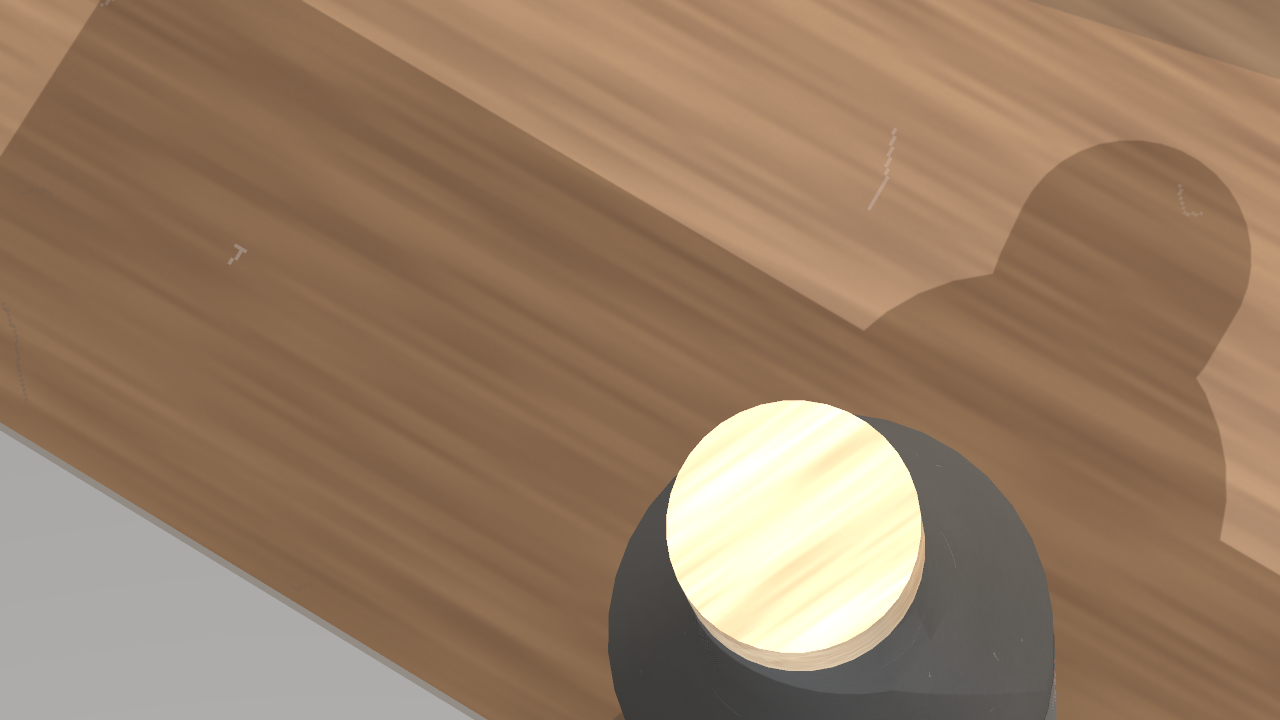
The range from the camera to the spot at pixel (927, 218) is 0.87 metres.
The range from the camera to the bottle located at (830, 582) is 0.62 metres.
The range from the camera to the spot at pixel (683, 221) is 0.87 metres.
